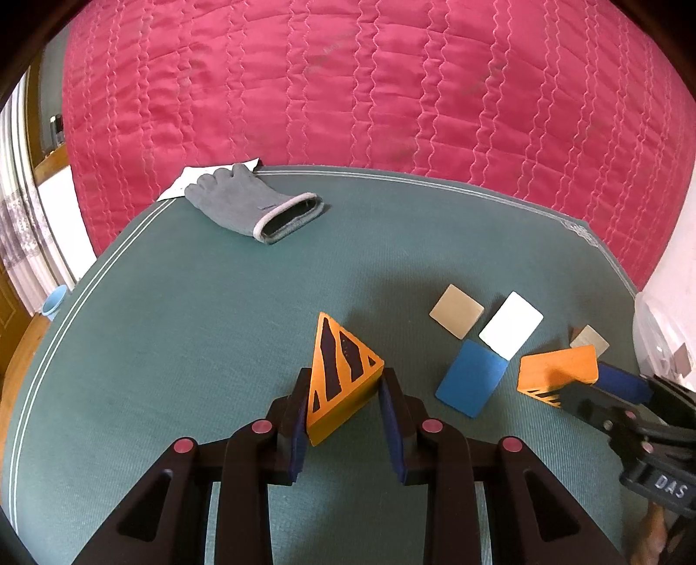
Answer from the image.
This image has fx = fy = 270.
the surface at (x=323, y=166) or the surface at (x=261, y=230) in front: the surface at (x=261, y=230)
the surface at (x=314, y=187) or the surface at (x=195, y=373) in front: the surface at (x=195, y=373)
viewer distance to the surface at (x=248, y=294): 18.9 centimetres
